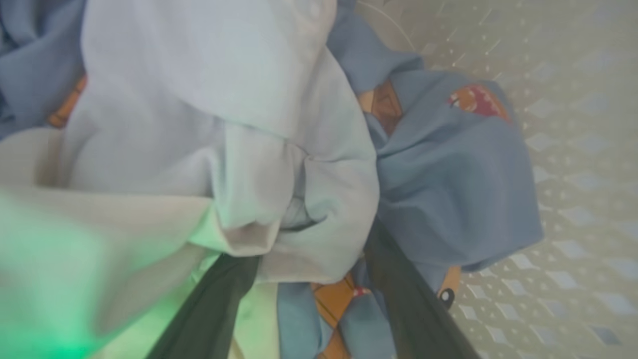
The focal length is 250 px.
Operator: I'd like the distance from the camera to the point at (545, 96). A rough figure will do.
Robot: 0.14 metres
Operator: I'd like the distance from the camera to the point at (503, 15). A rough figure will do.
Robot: 0.13 metres
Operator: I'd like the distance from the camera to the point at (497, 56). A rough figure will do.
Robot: 0.14 metres
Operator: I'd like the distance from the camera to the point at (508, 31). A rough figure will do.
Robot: 0.14 metres
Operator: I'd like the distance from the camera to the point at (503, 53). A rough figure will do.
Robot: 0.14 metres
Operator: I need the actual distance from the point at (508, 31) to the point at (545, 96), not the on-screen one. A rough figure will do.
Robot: 0.05 metres
